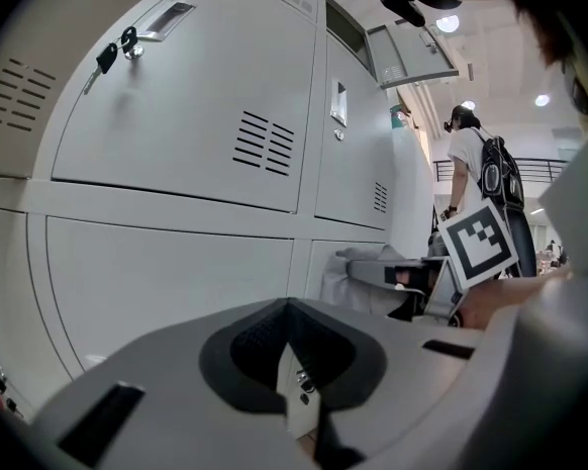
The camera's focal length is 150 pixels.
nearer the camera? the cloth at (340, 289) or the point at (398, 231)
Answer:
cloth at (340, 289)
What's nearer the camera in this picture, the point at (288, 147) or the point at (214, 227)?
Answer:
point at (214, 227)
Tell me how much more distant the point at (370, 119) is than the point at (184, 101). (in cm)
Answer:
18.6
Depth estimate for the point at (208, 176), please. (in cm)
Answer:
11.7
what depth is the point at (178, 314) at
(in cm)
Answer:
11.3
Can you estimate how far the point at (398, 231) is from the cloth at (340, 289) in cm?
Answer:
28.4
